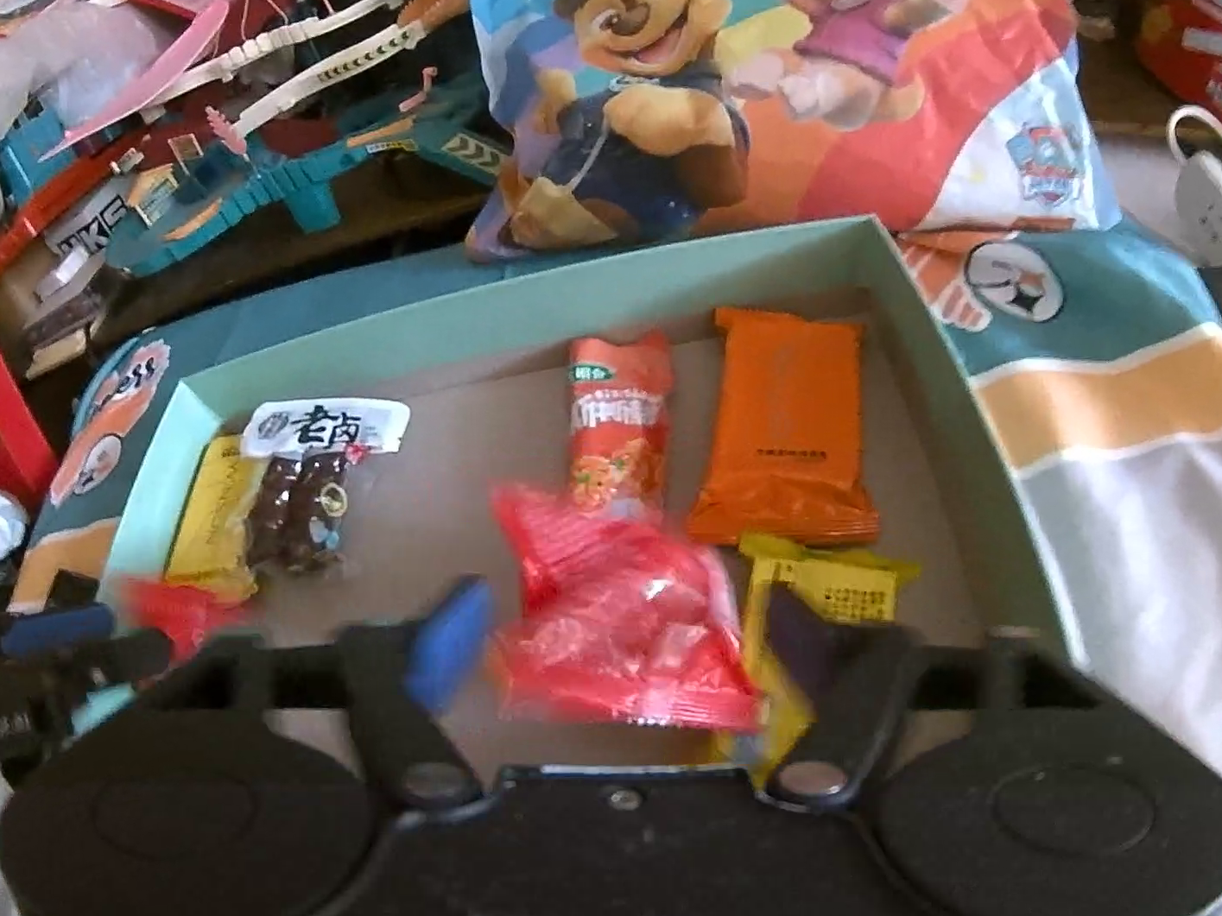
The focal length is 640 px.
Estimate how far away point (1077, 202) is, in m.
0.27
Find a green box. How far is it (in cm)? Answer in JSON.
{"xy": [510, 297], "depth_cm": 29.0}
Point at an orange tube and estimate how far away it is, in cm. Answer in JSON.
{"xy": [618, 419], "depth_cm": 27.5}
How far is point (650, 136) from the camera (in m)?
0.30
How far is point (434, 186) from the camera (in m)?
0.46
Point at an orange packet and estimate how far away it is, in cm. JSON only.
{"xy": [784, 435], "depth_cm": 24.1}
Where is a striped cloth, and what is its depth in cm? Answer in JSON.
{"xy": [1117, 428], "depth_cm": 23.0}
